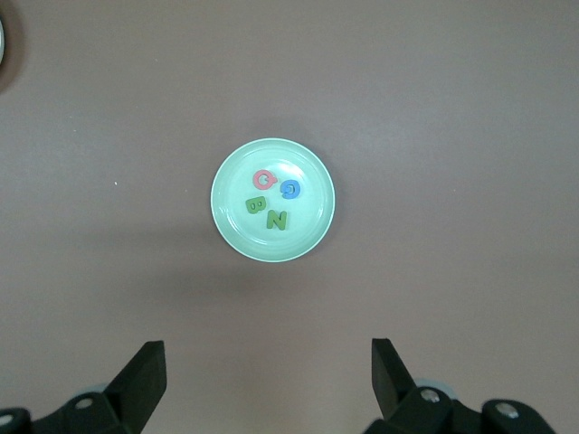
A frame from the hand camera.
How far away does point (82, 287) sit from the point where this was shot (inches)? around 24.0 inches
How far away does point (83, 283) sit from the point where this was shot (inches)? around 23.9 inches
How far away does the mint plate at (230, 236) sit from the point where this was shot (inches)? around 22.5 inches
